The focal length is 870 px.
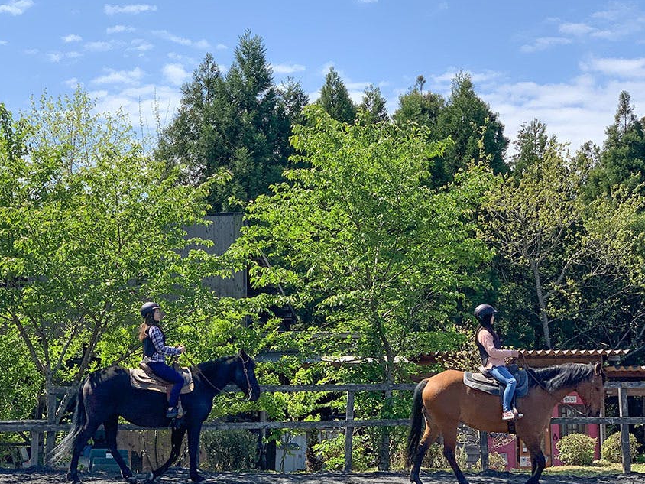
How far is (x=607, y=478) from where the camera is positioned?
12.9m

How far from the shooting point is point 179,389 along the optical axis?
11.5 metres

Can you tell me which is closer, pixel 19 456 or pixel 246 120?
pixel 19 456

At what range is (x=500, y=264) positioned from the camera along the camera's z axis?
3144 centimetres

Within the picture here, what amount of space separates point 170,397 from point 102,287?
2853mm

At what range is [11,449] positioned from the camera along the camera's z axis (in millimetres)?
17076

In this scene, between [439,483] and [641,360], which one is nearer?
[439,483]

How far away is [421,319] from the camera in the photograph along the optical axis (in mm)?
16272

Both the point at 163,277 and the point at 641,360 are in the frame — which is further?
the point at 641,360

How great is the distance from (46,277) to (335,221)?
4932mm

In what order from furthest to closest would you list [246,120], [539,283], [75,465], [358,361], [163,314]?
1. [246,120]
2. [539,283]
3. [358,361]
4. [163,314]
5. [75,465]

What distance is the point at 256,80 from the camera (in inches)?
1493

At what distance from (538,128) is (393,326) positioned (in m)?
31.1

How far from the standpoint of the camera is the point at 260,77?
38068 mm

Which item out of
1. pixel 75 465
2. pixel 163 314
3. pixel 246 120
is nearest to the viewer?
pixel 75 465

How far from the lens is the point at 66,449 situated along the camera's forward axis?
37.8 feet

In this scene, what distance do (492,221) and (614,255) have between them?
15.1 feet

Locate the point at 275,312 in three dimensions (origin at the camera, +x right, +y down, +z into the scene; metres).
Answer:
(-1.42, 2.12, 26.37)

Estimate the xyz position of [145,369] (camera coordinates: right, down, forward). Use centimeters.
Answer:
(-232, 167, 1149)

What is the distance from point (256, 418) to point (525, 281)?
44.4ft

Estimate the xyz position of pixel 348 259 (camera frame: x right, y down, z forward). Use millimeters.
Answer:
(439, 301, 15033)

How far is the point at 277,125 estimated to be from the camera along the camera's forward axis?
37.1 metres

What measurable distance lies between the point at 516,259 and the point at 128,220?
1947 cm
